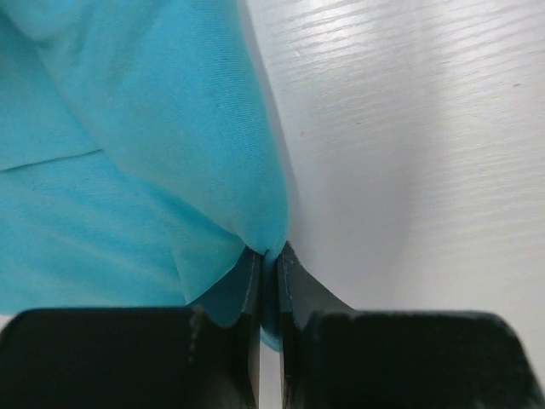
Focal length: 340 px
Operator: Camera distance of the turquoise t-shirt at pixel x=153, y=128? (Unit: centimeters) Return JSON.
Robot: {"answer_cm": 13.5}
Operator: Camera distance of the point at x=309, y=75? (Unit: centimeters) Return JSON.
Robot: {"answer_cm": 13.0}
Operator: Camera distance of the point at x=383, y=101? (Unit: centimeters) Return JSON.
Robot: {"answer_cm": 12.9}
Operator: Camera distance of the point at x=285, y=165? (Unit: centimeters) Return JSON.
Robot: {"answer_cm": 14.4}
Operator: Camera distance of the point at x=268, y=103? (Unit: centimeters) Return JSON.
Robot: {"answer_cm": 13.6}
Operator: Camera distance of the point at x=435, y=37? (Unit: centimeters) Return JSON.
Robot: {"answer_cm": 11.9}
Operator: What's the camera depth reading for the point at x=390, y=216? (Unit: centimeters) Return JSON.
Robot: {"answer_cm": 14.3}
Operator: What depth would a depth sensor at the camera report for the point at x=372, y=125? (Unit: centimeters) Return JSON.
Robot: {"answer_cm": 13.2}
